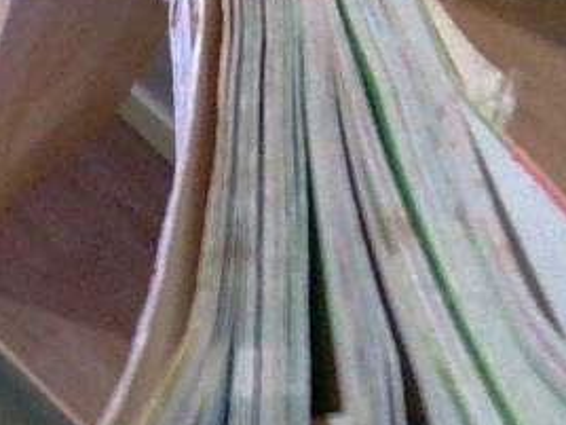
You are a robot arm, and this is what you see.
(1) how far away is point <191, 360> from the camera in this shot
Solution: 6.1 centimetres
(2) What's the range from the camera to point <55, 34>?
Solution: 54.4 centimetres
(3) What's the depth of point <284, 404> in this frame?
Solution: 6.1 centimetres
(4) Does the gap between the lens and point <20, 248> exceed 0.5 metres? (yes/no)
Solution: yes
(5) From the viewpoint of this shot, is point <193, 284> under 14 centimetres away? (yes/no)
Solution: yes
